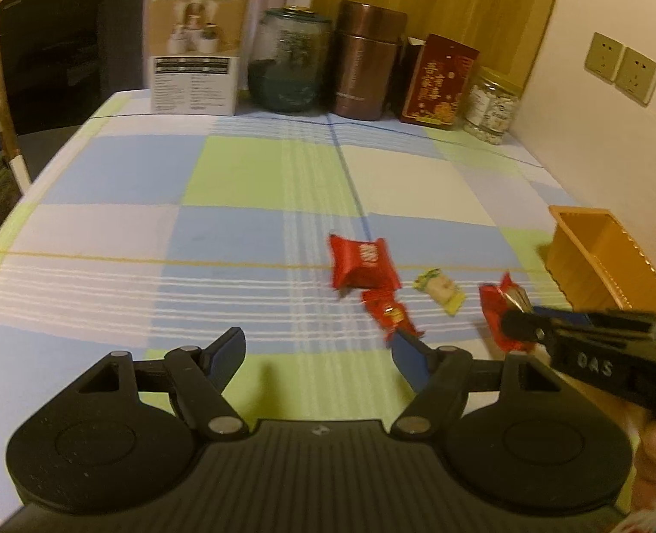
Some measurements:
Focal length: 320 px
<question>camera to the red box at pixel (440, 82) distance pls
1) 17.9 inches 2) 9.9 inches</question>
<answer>1</answer>
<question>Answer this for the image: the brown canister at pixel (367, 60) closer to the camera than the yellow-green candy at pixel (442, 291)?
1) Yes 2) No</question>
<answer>2</answer>
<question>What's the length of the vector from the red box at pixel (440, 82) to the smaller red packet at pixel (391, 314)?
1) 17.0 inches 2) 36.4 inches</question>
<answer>1</answer>
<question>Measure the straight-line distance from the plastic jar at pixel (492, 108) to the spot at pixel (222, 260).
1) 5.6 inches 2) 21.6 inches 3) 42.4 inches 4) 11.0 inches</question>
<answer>2</answer>
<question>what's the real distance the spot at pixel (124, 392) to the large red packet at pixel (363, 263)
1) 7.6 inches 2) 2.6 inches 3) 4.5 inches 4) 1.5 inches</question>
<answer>1</answer>
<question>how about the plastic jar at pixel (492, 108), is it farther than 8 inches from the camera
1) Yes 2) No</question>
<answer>1</answer>
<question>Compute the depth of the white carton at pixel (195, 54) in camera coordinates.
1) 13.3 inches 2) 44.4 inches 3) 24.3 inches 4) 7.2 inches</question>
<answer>1</answer>
